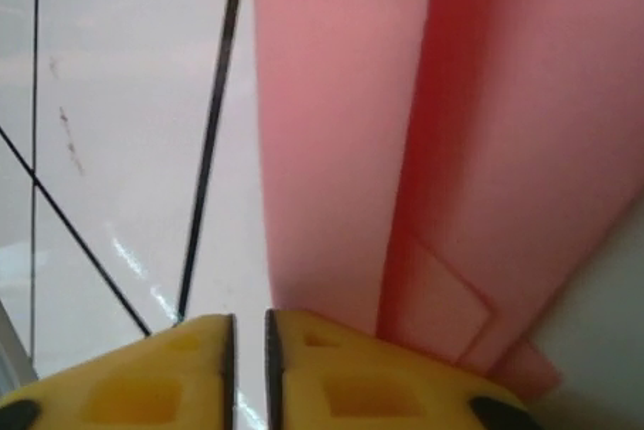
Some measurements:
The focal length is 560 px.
Camera view: the pink sheet at (548, 107) left or right of the gripper?
right
Based on the wrist camera, what up or down move of the end effector aligns it with the pink sheet at (548, 107), in m? Roughly is fine.
up: 0.05
